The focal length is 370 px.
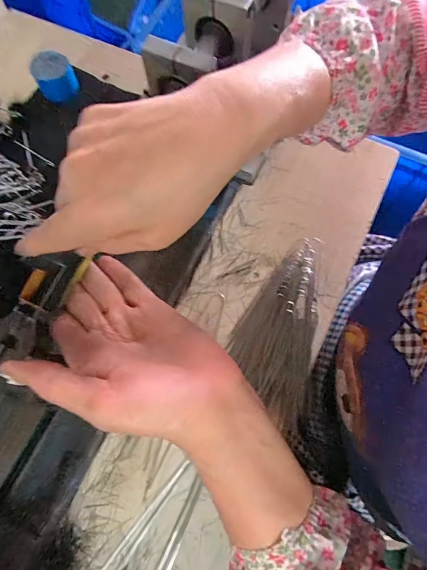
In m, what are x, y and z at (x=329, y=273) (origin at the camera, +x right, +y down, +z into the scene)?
(0.131, -0.013, 0.416)

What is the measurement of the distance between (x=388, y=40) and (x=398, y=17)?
0.023m

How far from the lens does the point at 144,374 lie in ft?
0.680

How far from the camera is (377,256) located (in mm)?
460

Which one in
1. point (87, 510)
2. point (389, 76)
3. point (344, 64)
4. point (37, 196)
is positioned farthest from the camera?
point (37, 196)

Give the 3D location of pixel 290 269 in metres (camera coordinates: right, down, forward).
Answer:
(0.086, -0.017, 0.413)

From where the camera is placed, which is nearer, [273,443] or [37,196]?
[273,443]

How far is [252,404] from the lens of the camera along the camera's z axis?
0.749ft

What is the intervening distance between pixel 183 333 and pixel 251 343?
6.48 inches

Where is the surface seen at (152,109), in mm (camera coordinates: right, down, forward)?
(-31, -91, 190)

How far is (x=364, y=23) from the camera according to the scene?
0.223 metres

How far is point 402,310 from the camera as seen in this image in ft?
0.829

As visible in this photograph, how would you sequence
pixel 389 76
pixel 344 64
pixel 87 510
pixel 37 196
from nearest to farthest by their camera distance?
pixel 344 64, pixel 389 76, pixel 87 510, pixel 37 196

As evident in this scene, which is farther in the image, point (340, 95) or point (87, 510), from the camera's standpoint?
point (87, 510)

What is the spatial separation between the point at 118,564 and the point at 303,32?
452mm

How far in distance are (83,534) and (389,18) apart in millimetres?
479

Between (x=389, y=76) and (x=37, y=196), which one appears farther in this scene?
(x=37, y=196)

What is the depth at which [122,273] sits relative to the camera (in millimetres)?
268

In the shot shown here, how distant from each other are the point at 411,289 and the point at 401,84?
0.145m

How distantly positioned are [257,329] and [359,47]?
0.262m

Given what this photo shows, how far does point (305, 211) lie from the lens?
44.7cm

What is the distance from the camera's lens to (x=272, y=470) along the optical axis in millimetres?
224

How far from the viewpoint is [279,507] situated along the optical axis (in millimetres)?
223
